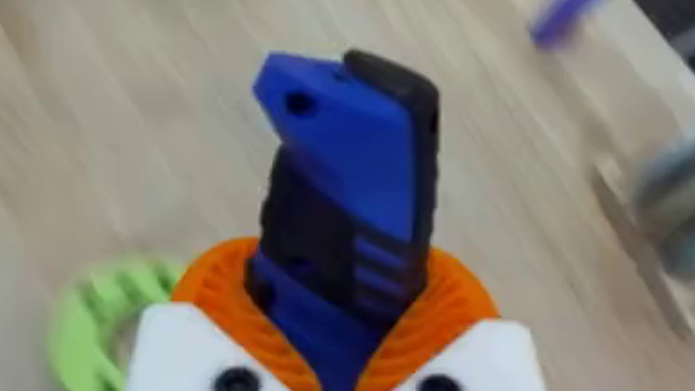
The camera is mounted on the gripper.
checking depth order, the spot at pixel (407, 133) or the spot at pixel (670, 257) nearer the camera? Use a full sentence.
Between the spot at pixel (407, 133) and the spot at pixel (670, 257), the one closer to the camera is the spot at pixel (407, 133).
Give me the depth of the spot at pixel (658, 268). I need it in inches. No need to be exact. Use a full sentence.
The spot at pixel (658, 268) has a depth from the camera of 16 inches.
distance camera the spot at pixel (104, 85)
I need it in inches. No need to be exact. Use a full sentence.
The estimated depth of the spot at pixel (104, 85) from the camera is 16 inches.
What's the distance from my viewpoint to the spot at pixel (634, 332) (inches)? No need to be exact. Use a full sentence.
Looking through the camera, the spot at pixel (634, 332) is about 16 inches away.
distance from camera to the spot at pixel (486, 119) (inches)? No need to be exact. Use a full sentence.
From the lens, the spot at pixel (486, 119) is about 18 inches away.
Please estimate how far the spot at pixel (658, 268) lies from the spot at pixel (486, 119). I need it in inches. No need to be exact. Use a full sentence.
The distance separating the spot at pixel (658, 268) and the spot at pixel (486, 119) is roughly 6 inches.
